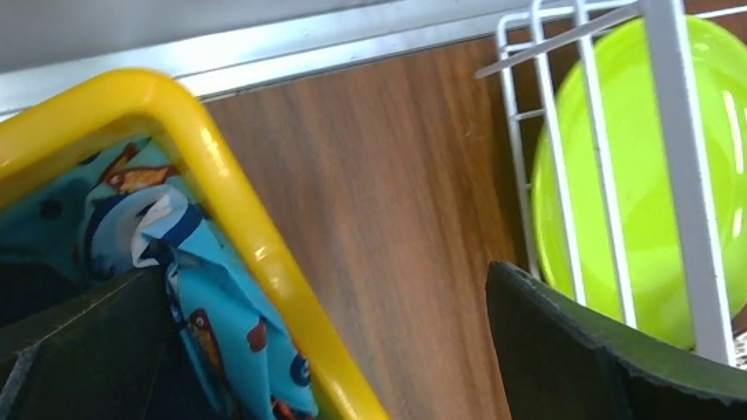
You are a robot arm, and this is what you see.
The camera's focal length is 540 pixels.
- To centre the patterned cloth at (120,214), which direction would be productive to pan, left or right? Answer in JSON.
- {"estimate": "left"}
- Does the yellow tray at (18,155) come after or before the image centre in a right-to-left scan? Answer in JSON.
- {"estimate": "after"}
